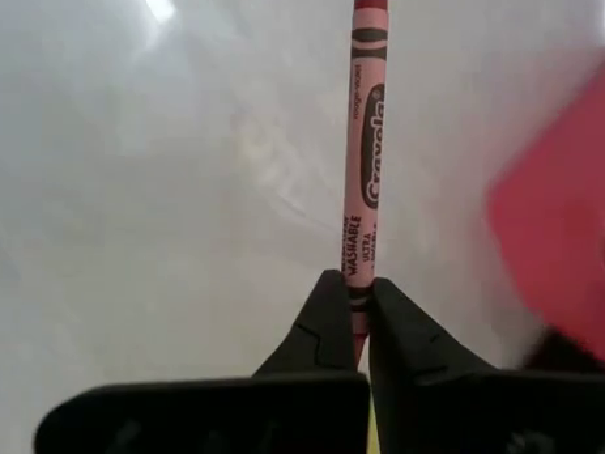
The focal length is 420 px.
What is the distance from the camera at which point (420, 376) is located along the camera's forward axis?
0.06 meters

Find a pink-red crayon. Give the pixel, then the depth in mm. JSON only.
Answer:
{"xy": [365, 160], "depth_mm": 93}

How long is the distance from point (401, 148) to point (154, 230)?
105 millimetres

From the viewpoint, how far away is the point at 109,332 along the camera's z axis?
0.12m

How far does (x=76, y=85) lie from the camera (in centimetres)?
11.6

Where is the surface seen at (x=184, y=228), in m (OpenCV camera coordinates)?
(-0.036, 0.000, 0.133)

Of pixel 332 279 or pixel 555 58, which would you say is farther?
pixel 555 58

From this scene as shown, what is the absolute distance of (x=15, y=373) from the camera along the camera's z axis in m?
0.12

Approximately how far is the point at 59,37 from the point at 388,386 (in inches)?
4.64

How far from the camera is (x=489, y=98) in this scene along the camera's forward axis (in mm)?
201

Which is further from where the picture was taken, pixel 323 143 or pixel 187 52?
pixel 323 143

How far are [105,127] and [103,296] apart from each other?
48 millimetres

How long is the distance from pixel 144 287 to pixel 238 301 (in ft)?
0.10

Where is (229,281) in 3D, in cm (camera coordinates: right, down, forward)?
(-2.4, 1.8, 14.1)

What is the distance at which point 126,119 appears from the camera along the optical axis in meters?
0.12

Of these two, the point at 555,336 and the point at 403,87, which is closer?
the point at 403,87

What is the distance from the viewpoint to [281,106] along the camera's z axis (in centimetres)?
14.7

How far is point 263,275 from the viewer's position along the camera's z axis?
0.484 feet
